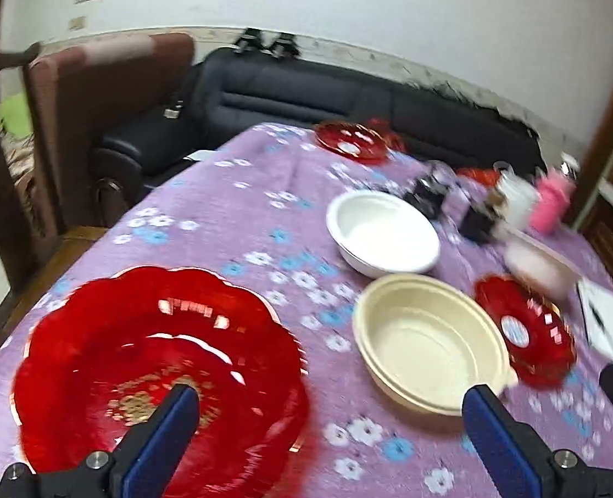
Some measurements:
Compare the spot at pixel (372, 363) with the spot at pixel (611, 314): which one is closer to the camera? The spot at pixel (372, 363).
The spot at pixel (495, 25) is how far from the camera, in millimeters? 1283 mm.
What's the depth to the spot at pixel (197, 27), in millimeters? 1559 mm.
